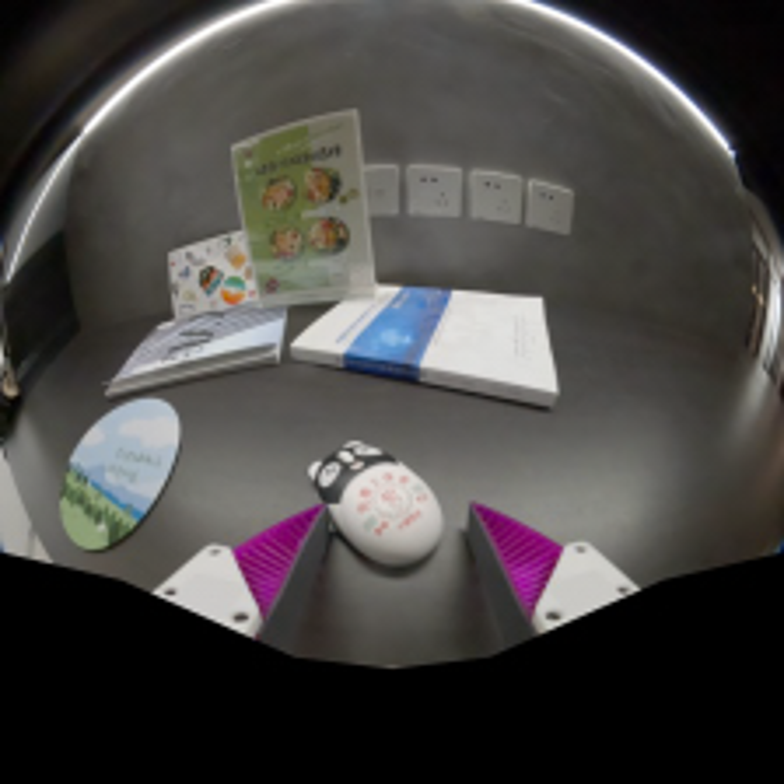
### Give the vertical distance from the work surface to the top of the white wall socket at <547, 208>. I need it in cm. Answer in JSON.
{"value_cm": 23.5}

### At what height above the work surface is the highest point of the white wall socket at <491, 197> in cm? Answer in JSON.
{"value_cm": 23.2}

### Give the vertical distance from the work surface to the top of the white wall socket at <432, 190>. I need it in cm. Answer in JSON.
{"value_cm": 23.3}

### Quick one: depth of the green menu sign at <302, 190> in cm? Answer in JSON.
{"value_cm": 37.0}

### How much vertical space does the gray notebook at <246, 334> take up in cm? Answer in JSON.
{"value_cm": 2.6}

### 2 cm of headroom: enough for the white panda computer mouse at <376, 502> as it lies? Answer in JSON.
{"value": false}

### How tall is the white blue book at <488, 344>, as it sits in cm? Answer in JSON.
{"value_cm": 3.4}

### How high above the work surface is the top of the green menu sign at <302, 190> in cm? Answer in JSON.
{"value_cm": 29.8}

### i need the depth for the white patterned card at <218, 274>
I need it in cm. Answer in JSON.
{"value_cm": 49.0}

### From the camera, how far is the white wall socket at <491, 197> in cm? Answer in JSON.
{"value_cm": 41.6}

